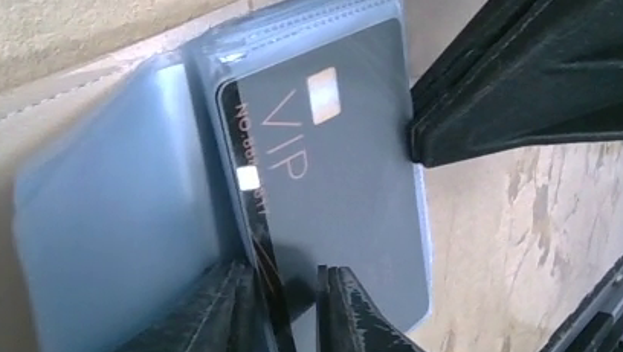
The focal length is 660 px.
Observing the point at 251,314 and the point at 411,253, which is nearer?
the point at 251,314

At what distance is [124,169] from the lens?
0.12 metres

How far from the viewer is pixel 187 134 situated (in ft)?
0.45

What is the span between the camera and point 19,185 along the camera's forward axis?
0.11 meters

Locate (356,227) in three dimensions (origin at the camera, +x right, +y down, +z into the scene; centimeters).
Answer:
(1.1, 1.3, 16.0)

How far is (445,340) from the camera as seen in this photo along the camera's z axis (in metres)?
0.26

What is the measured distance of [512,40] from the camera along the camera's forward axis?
15.3 cm

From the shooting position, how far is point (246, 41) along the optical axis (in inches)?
5.38

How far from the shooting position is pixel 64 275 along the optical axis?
11.8 centimetres

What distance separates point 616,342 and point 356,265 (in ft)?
1.34

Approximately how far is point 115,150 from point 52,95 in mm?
15

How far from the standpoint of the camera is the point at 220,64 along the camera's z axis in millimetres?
132

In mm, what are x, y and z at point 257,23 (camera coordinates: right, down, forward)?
(-12, -33, 141)

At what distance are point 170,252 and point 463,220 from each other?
15.8 cm

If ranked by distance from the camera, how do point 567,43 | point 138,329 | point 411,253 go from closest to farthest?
1. point 138,329
2. point 567,43
3. point 411,253

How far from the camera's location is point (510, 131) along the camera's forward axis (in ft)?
0.56

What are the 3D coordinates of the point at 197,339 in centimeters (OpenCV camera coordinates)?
(-1.7, 2.4, 9.7)

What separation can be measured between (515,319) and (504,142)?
7.37 inches

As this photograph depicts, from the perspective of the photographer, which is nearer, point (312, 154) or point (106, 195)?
point (106, 195)

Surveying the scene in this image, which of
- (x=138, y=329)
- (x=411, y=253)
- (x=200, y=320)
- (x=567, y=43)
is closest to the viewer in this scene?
(x=200, y=320)

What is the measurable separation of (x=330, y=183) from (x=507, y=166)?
171 millimetres

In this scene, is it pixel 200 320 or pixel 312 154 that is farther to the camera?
pixel 312 154
